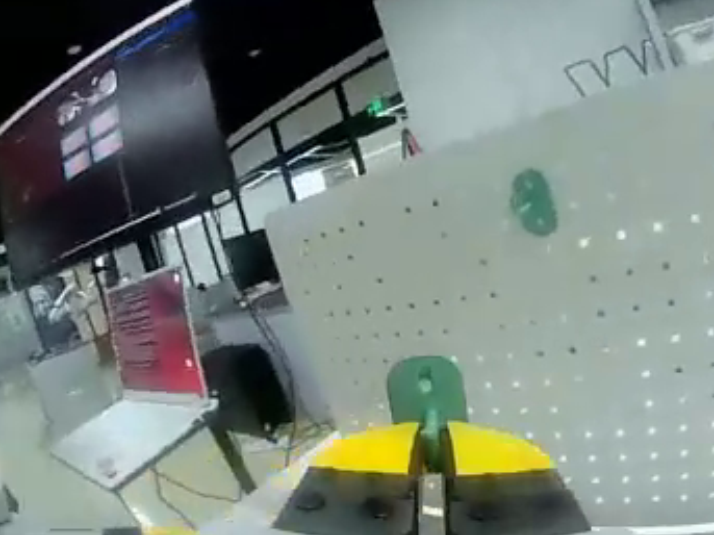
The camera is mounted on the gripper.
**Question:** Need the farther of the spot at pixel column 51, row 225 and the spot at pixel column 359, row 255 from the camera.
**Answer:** spot at pixel column 51, row 225

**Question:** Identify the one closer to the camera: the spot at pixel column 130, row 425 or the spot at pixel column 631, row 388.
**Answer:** spot at pixel column 631, row 388

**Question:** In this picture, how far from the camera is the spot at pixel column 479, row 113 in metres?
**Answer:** 2.674

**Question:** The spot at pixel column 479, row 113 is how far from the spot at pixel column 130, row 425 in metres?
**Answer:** 2.656

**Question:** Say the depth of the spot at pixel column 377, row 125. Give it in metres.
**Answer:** 4.021

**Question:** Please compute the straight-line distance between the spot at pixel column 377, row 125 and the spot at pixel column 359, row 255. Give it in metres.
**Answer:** 3.866

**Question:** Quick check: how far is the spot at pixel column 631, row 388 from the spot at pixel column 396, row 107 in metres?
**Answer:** 3.871

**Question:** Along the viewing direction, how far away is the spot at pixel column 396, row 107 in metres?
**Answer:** 3.809

